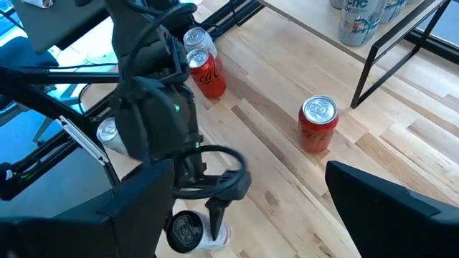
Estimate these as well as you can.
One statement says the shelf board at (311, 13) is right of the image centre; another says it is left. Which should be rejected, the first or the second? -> the second
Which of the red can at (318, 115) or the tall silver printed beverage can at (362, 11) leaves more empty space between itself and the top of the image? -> the red can
